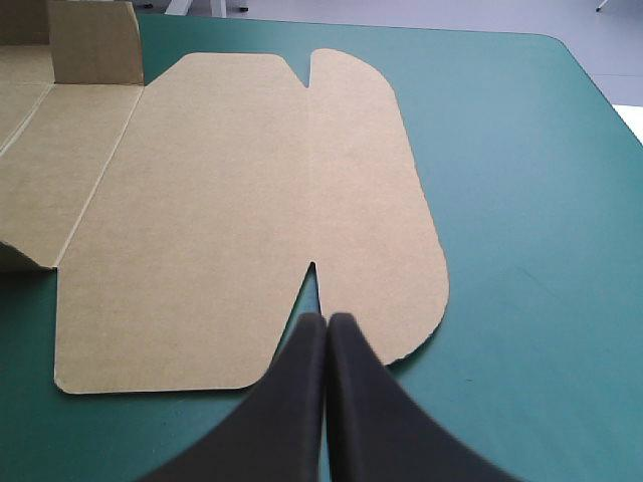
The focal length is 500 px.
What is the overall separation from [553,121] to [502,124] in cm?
5.9

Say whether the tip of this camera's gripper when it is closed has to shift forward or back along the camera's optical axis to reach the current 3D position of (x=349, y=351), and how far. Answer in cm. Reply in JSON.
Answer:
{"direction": "back", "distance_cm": 2.5}

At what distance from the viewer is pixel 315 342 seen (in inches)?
3.96

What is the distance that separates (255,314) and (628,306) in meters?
0.26

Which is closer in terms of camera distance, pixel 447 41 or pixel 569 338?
pixel 569 338

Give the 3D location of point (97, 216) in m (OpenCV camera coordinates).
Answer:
(-0.174, -0.001, 0.390)

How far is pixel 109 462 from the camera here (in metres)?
0.26

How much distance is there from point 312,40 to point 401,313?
44.5 cm

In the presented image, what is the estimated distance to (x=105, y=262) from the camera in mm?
356

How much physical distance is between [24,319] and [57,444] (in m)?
0.09

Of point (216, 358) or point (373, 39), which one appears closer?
point (216, 358)

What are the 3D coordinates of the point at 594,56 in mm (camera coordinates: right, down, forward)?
(1152, -678, 2109)

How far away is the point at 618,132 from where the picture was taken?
1.736 feet

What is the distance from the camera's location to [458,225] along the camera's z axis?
0.41 meters

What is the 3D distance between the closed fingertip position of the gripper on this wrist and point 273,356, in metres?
0.20

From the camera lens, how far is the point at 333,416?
97 millimetres

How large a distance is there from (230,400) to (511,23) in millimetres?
2469

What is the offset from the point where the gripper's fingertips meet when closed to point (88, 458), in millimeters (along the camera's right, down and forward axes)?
(-121, 93, 137)

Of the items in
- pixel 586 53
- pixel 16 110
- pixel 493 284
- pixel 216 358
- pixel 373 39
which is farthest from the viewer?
pixel 586 53

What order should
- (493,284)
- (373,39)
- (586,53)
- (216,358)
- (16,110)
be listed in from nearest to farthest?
(216,358), (493,284), (16,110), (373,39), (586,53)

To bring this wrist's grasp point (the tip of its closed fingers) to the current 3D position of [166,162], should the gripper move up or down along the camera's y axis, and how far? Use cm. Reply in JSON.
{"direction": "up", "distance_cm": 8.2}

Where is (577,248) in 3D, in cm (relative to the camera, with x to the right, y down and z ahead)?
(20.3, 2.4, 39.6)

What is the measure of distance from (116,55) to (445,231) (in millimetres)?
380

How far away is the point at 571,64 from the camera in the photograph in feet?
2.13

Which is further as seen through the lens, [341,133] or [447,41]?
[447,41]

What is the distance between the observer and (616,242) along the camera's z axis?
40.3cm

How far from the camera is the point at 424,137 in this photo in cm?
50.4
